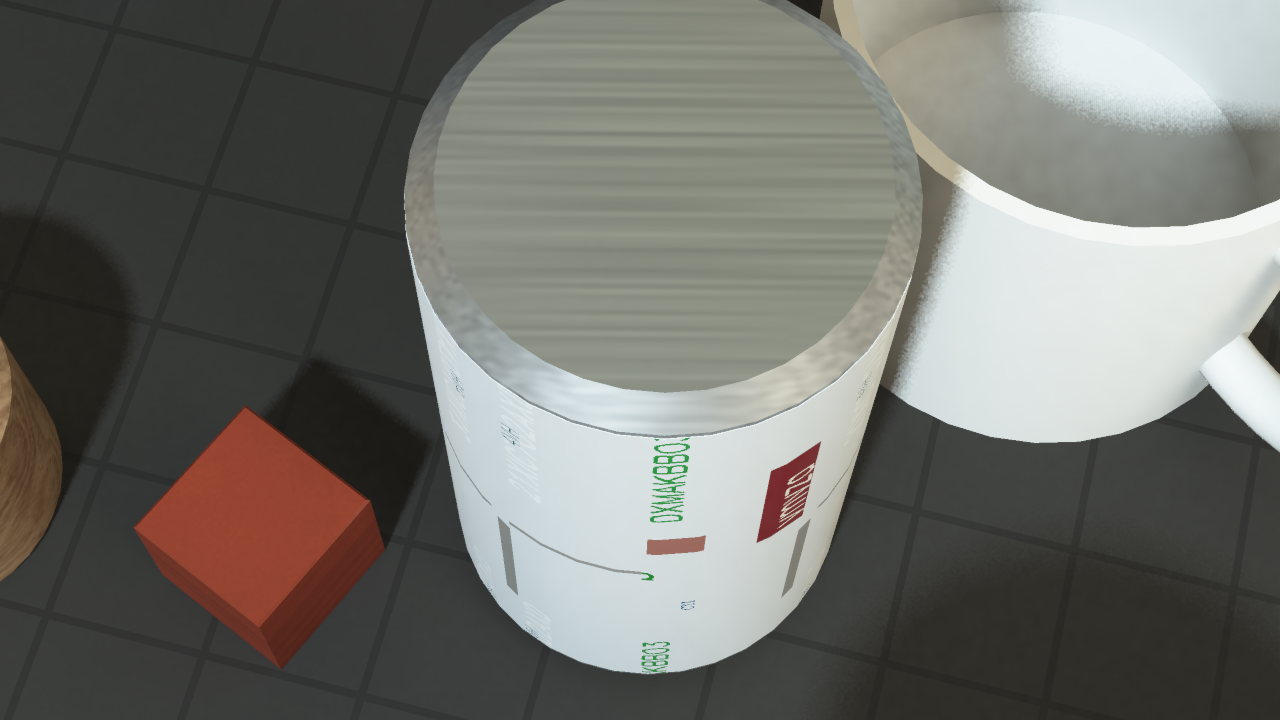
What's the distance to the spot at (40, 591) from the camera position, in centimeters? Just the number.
38.2
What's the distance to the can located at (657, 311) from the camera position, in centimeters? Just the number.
27.1
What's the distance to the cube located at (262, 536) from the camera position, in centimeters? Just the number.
35.8
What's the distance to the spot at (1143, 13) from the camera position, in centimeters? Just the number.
41.5
